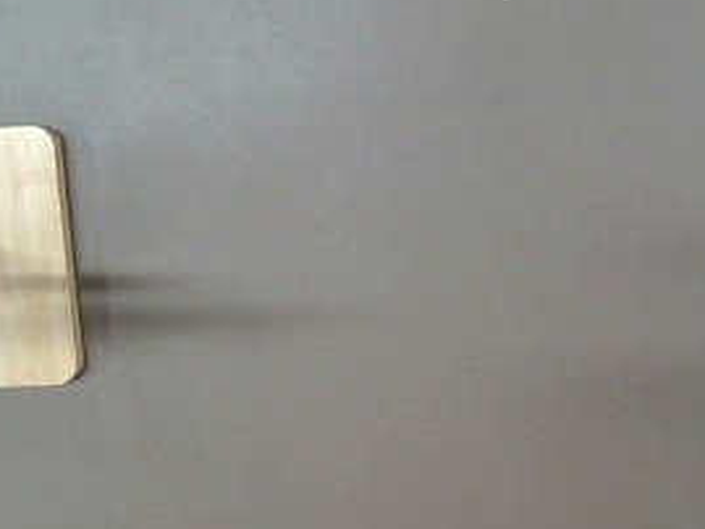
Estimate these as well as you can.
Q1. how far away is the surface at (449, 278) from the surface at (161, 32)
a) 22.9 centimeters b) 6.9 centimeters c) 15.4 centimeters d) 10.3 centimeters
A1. a) 22.9 centimeters

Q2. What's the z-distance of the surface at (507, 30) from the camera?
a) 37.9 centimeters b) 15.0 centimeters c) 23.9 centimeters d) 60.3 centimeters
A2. d) 60.3 centimeters

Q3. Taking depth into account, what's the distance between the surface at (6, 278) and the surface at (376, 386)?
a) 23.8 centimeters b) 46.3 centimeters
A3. a) 23.8 centimeters

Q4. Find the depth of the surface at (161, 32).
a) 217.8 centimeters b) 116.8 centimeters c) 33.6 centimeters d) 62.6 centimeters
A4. d) 62.6 centimeters

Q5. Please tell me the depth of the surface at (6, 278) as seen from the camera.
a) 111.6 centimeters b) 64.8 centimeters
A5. b) 64.8 centimeters

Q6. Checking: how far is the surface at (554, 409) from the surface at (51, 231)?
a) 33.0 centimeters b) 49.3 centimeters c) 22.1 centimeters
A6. a) 33.0 centimeters

